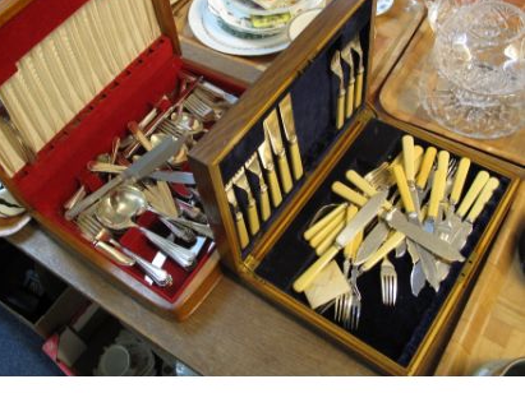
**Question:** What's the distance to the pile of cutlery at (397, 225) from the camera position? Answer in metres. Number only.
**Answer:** 1.25

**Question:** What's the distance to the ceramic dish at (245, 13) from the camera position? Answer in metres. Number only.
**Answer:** 1.59

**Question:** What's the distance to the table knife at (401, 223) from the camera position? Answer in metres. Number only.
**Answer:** 1.25

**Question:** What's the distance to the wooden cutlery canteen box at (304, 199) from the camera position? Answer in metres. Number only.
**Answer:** 1.30

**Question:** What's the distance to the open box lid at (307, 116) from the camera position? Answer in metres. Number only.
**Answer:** 1.25

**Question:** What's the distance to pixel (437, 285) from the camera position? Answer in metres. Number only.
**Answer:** 1.19

